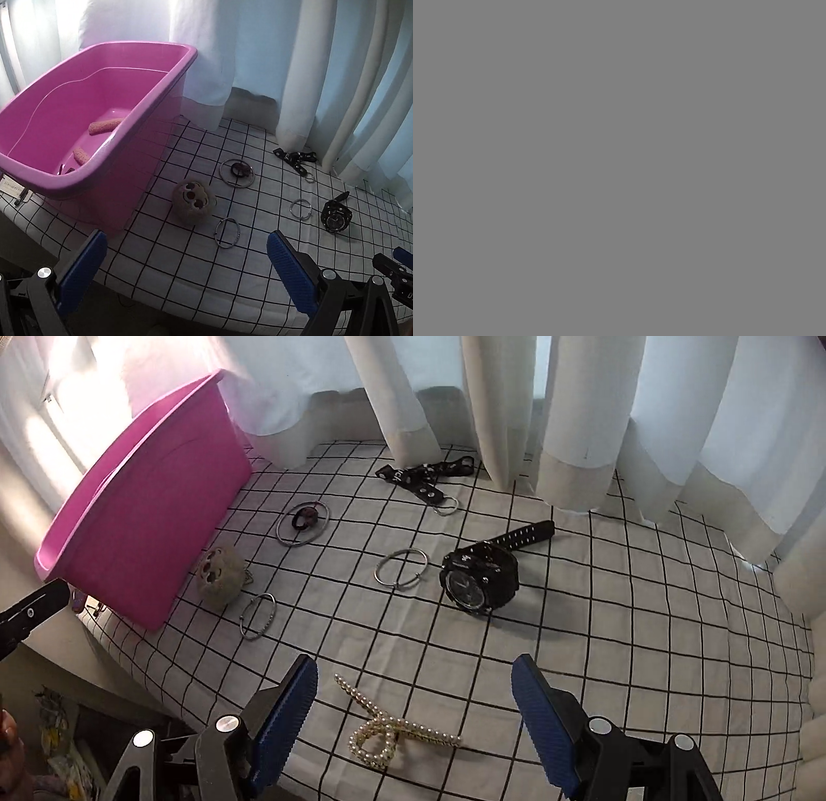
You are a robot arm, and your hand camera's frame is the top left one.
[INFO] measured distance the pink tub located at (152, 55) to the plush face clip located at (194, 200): 30.5 cm
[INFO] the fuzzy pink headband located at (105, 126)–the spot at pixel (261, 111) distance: 37.6 cm
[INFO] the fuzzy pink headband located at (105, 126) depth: 40.3 cm
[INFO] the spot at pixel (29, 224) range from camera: 24.7 cm
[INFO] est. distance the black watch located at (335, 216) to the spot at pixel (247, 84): 34.2 cm
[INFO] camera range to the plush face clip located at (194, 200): 29.6 cm
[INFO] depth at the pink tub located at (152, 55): 35.8 cm
